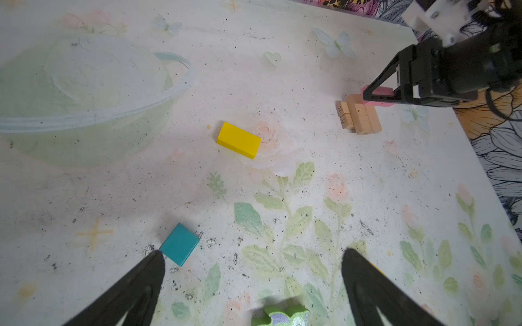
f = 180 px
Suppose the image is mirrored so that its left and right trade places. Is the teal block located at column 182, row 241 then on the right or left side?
Right.
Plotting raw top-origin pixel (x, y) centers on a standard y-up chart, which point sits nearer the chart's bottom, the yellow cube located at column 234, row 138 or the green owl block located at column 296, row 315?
The yellow cube.
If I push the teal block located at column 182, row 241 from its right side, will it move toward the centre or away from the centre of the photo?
Away from the centre.
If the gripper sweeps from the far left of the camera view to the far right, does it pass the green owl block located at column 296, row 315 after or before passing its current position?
After.
